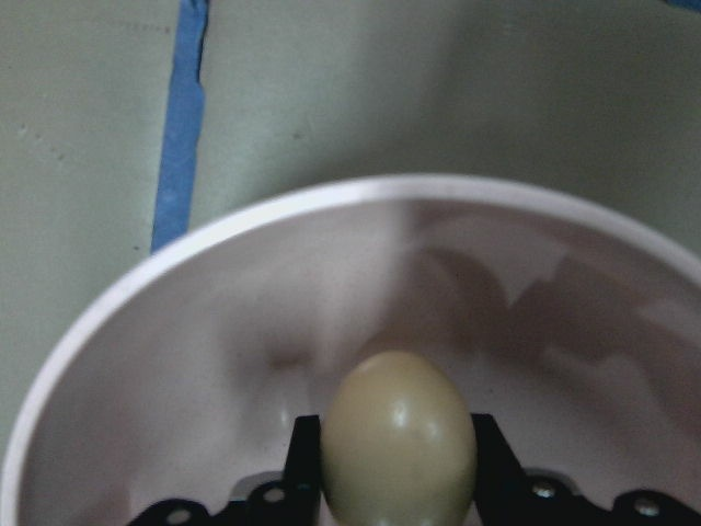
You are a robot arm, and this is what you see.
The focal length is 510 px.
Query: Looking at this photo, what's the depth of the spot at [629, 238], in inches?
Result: 2.9 in.
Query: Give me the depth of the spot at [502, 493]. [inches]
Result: 4.7 in.
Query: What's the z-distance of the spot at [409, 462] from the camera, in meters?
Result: 0.117 m.
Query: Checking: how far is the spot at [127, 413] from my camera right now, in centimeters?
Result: 11.2 cm.
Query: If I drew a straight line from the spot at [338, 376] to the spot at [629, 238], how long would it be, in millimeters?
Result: 99 mm.
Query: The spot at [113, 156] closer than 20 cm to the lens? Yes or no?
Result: Yes.
